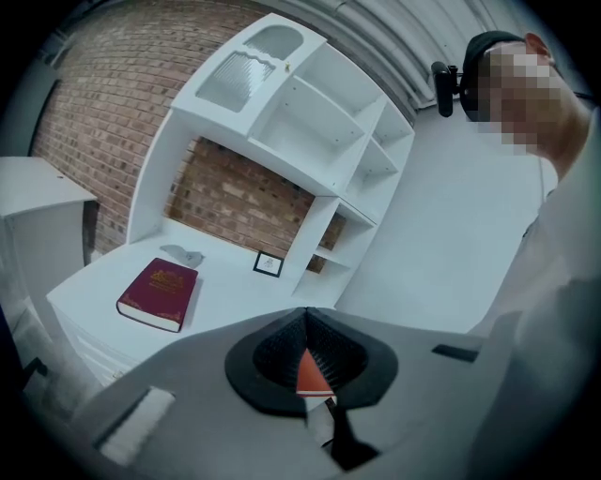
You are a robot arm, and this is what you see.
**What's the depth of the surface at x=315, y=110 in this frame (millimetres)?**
Roughly 510 millimetres

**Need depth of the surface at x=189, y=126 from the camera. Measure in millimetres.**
Roughly 395 millimetres

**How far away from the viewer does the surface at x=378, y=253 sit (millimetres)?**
Roughly 977 millimetres

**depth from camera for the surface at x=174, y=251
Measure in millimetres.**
Roughly 455 millimetres

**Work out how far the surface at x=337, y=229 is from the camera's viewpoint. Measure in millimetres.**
Roughly 945 millimetres

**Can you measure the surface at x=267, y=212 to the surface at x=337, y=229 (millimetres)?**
Roughly 473 millimetres

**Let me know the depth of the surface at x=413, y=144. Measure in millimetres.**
Roughly 947 millimetres

